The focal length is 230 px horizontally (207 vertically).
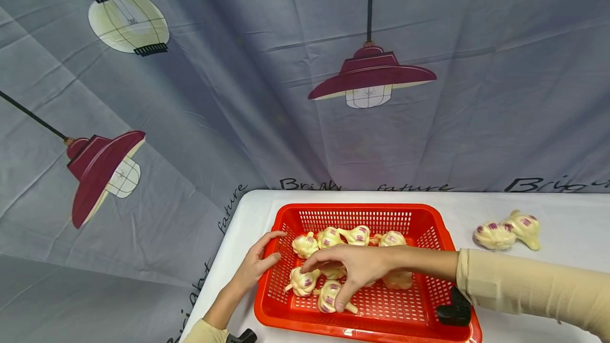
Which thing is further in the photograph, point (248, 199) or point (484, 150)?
point (248, 199)

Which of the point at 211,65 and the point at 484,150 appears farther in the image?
the point at 484,150

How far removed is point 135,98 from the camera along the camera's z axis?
404 millimetres

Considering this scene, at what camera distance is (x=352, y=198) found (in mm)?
600

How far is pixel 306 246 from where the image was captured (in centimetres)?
51.4

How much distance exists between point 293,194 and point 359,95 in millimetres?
391

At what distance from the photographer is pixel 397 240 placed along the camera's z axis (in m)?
0.47

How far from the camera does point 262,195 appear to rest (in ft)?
2.38

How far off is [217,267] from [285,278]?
0.689 feet

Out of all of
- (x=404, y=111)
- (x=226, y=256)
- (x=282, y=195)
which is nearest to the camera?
(x=404, y=111)

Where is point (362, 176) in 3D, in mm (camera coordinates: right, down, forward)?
(169, 15, 597)

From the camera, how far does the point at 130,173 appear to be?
0.38 metres

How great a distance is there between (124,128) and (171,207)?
183mm

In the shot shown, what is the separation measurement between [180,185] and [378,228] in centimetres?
46.9

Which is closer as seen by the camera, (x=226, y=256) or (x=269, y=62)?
(x=269, y=62)

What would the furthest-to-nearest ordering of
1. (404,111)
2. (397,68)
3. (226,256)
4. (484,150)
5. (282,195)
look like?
(282,195) → (226,256) → (484,150) → (404,111) → (397,68)

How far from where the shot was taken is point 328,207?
58.3 cm

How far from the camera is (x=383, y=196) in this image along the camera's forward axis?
612 mm

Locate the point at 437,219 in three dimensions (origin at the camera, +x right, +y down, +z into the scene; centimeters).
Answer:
(27.3, 10.4, 44.4)

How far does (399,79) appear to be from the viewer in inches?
14.54

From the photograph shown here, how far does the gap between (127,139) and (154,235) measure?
0.19 m

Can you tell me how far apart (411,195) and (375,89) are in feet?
1.17

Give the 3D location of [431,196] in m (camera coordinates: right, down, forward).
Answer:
(0.351, 0.072, 0.596)
